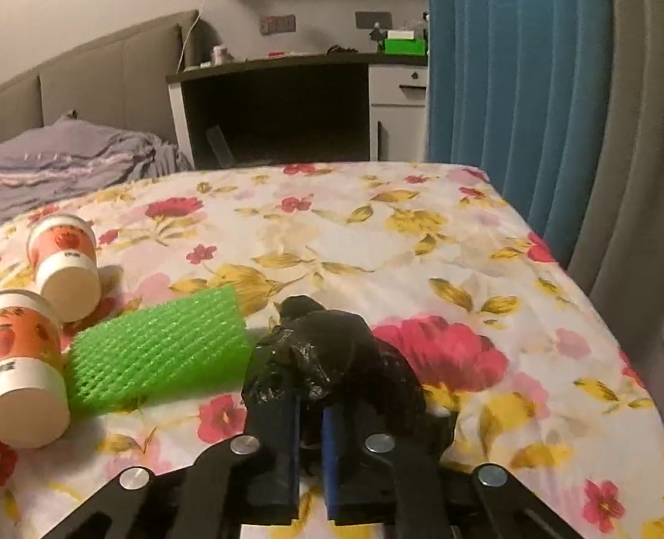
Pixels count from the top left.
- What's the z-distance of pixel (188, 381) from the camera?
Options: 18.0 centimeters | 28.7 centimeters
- 18.0 centimeters
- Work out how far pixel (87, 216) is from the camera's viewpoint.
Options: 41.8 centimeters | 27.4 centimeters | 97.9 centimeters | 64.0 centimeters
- 41.8 centimeters
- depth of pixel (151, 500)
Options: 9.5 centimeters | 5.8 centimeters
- 5.8 centimeters
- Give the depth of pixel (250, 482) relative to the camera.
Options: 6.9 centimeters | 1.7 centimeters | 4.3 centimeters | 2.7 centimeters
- 6.9 centimeters
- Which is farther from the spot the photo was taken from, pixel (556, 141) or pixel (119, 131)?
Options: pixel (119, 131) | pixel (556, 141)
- pixel (119, 131)
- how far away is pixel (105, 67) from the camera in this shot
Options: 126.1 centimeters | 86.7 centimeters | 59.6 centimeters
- 126.1 centimeters
